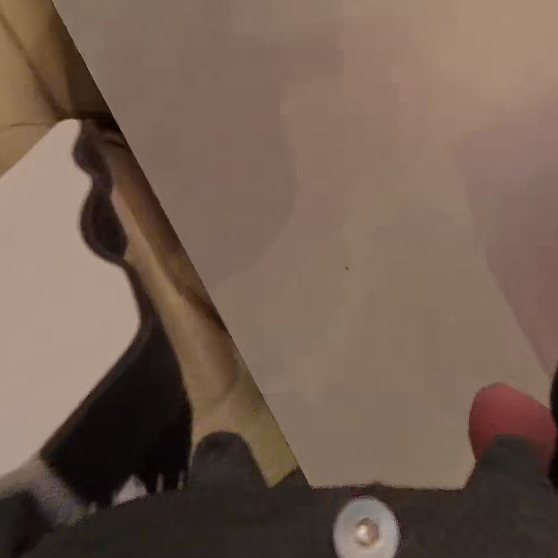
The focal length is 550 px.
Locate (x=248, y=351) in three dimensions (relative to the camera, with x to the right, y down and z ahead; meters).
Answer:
(-0.011, 0.030, 0.274)

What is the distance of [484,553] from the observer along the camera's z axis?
0.052 m

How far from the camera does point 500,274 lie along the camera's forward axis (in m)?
0.254

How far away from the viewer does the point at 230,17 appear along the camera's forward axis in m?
0.277

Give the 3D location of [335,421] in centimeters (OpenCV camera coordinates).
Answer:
(2.9, 6.0, 26.8)

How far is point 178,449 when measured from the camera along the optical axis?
0.978 feet

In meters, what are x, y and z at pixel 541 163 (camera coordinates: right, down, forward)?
(0.130, -0.057, 0.250)

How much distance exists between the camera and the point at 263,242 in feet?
0.897

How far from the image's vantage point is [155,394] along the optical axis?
0.079 m

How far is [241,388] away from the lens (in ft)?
0.993

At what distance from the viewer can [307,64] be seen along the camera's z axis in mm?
270

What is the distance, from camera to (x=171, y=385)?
82 millimetres
